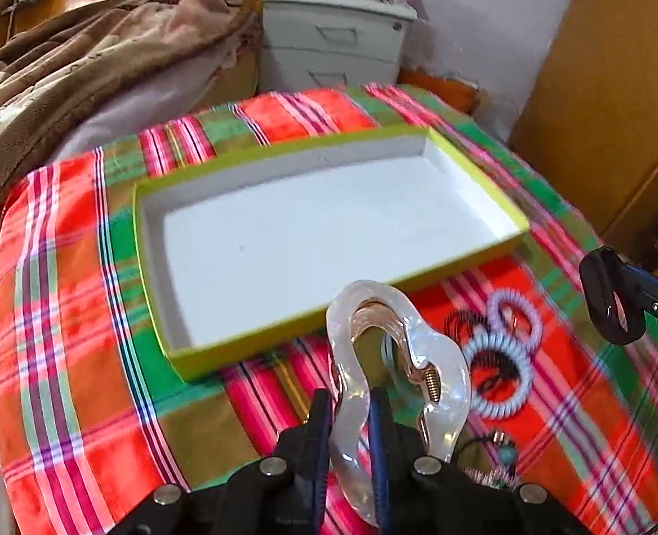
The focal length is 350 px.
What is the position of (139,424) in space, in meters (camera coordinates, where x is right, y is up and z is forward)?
(-0.105, -0.082, 0.154)

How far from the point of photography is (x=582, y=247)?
304mm

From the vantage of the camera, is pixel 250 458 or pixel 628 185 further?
pixel 628 185

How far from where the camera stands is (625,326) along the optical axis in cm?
15.4

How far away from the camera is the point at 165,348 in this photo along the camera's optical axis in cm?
15.7

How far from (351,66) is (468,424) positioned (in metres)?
0.932

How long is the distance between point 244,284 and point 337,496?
0.459 feet

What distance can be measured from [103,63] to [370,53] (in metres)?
0.660

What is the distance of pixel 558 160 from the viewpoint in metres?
0.960

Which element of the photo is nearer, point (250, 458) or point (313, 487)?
point (313, 487)

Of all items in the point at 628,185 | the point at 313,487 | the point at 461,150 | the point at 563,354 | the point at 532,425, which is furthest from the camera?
the point at 628,185

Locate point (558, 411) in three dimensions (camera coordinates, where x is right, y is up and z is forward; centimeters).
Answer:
(15.9, -9.6, 18.7)

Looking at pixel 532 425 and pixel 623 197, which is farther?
pixel 623 197

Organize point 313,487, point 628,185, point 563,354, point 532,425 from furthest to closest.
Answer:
point 628,185 → point 563,354 → point 532,425 → point 313,487

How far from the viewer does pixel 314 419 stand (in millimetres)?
94

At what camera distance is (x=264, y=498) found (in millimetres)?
61

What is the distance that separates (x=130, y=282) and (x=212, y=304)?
0.065 meters

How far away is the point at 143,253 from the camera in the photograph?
200 millimetres

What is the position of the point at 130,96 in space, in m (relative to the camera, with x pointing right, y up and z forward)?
(-0.326, 0.291, 0.454)

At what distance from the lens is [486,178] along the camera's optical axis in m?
0.281

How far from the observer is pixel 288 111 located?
0.354m

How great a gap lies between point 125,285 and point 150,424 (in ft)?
0.329

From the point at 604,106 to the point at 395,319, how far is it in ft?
3.569
